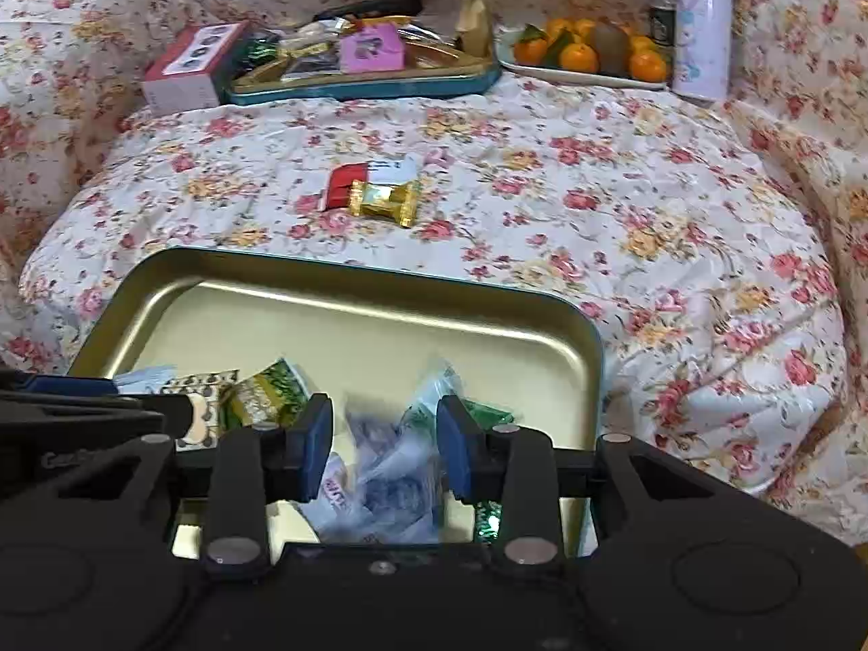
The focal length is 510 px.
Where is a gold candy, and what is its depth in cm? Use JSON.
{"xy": [371, 199], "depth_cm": 36.1}
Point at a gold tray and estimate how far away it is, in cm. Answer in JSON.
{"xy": [356, 331], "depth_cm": 30.1}
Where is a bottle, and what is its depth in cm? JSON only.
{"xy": [702, 22], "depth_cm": 38.7}
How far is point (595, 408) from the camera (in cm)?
21.6
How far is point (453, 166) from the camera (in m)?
0.403
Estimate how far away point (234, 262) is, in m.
0.321
